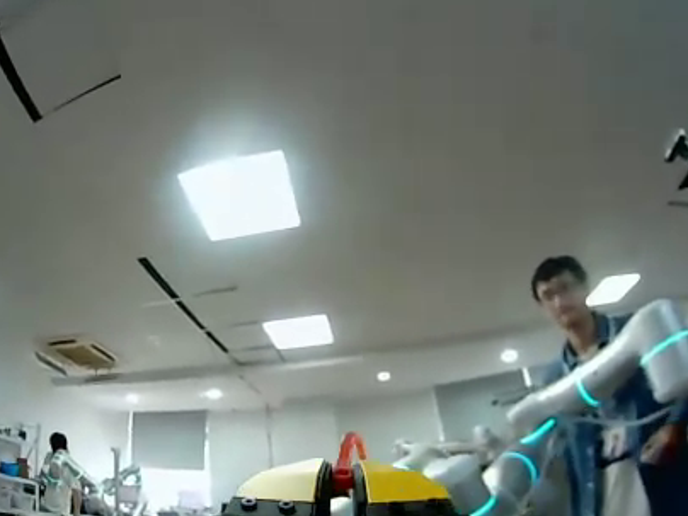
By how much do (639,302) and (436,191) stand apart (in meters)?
4.313

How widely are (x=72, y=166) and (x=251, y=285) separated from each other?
5.294 ft

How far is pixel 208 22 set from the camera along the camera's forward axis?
45.57 inches

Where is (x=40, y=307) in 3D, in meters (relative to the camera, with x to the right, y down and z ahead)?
(-2.856, 0.339, 2.475)

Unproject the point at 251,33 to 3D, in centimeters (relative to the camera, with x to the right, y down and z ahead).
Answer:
(-37.3, -93.5, 123.8)

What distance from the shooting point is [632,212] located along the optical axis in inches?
94.59

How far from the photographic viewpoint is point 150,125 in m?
1.493

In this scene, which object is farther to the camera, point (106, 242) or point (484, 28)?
point (106, 242)

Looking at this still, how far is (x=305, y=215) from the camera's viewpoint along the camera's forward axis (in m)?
2.198

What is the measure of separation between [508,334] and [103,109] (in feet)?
14.932

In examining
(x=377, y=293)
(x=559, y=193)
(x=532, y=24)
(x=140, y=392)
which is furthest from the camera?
(x=140, y=392)

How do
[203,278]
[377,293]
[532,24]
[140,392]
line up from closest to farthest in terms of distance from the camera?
[532,24], [203,278], [377,293], [140,392]

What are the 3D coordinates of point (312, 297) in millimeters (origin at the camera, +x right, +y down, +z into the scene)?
(-262, 324, 2980)

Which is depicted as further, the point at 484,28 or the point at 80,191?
the point at 80,191

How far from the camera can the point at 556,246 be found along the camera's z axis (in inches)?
108.21

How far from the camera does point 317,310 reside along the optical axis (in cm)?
317.5

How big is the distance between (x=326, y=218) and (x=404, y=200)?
498 millimetres

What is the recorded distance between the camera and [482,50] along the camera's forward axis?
137.4 centimetres

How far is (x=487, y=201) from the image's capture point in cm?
226.0

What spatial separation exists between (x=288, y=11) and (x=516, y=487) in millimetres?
1650

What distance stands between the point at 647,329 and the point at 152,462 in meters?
6.610

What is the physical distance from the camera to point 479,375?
17.240 ft

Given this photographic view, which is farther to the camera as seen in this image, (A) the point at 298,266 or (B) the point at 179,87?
(A) the point at 298,266
